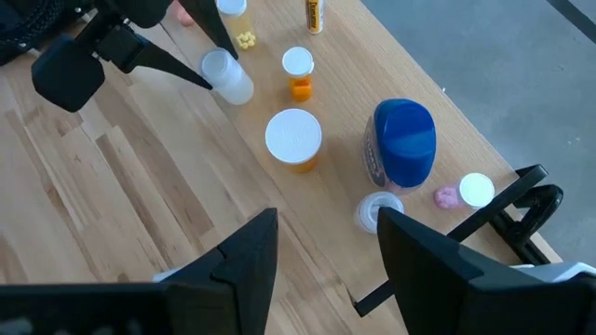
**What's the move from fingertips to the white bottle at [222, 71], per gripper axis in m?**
Left 0.084 m, up 0.043 m, forward 0.185 m.

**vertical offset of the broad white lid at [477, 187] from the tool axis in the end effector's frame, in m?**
Down 0.038 m.

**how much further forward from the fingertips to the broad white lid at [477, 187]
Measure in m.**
Approx. 0.113 m.

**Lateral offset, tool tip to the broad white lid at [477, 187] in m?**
Right 0.121 m.

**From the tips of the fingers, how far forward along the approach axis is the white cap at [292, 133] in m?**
Approx. 0.140 m.

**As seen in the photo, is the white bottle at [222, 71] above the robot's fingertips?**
Yes.

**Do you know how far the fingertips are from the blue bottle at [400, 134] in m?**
Approx. 0.124 m.

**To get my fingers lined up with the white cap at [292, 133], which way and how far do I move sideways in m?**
Left 0.020 m.

